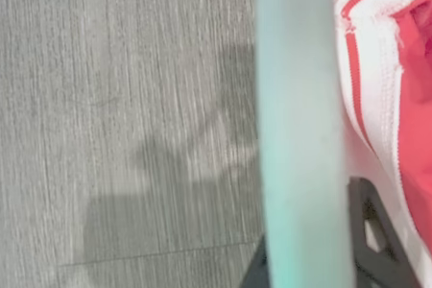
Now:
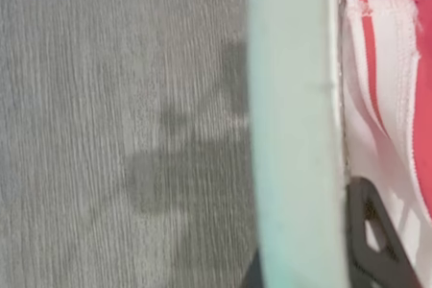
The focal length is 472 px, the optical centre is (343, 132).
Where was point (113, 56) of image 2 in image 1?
out of view
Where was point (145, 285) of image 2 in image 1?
out of view
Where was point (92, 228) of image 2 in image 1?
out of view
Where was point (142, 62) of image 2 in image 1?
out of view
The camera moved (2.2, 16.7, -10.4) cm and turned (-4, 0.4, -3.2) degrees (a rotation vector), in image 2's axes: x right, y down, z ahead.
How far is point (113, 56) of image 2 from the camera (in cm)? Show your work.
Match in image 1: out of view, so can't triangulate
Depth ~ 34.5 cm
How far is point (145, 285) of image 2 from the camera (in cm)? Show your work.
Match in image 1: out of view, so can't triangulate
Depth ~ 35.8 cm
